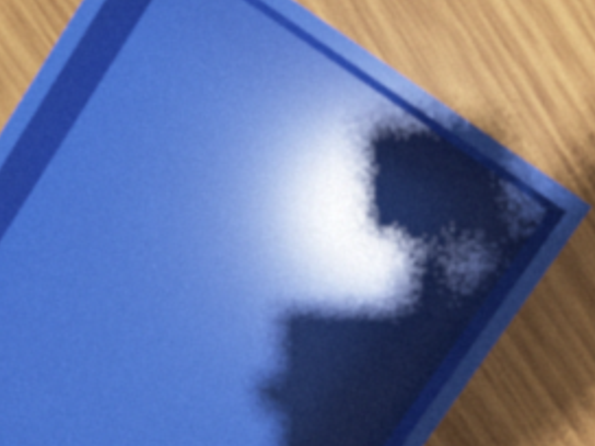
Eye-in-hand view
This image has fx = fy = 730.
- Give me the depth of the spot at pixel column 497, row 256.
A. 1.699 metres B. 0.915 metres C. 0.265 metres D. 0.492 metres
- C.
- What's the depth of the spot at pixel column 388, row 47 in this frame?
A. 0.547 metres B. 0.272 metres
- B.
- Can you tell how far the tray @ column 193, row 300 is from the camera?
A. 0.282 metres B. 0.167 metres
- A.
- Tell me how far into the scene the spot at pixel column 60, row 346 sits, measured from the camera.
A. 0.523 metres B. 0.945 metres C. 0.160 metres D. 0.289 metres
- D.
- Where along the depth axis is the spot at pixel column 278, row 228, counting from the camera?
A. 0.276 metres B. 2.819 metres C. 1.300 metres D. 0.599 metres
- A.
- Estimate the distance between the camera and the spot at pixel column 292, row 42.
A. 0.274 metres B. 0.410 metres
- A.
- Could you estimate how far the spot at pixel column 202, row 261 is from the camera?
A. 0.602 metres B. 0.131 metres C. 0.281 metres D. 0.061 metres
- C.
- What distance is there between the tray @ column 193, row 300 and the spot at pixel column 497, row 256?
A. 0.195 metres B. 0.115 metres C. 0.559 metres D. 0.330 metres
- B.
